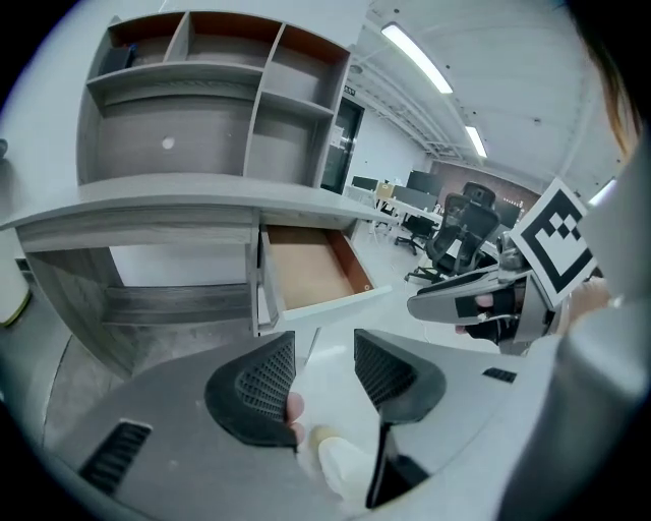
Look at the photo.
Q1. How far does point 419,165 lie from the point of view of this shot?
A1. The range from the camera to point 419,165 is 387.5 cm.

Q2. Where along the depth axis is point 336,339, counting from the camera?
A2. The range from the camera to point 336,339 is 80.8 cm.

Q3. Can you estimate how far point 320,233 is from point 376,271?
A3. The direct distance between point 376,271 and point 320,233 works out to 137.3 cm.

